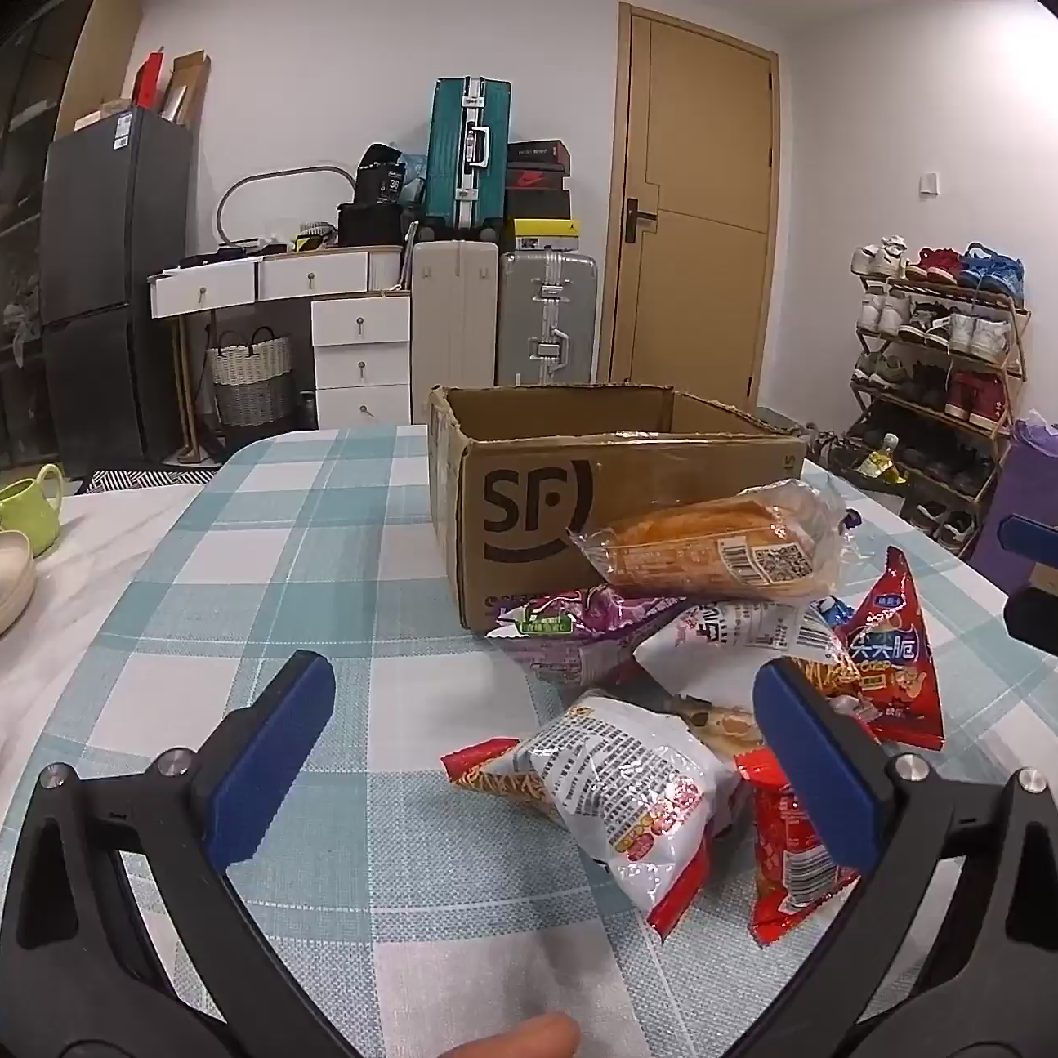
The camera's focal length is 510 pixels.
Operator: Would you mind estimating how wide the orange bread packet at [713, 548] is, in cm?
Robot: It's about 5.0 cm across.
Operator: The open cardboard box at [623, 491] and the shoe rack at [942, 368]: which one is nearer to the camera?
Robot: The open cardboard box, by the look of it.
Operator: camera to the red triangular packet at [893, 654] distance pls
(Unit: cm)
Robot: Approximately 24.0 cm.
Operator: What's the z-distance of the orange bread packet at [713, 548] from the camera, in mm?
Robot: The orange bread packet at [713, 548] sits about 219 mm away.
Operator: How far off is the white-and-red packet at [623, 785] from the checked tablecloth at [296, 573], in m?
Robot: Estimated: 0.320 m.
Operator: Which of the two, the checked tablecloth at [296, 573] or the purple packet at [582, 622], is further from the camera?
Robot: That's the checked tablecloth.
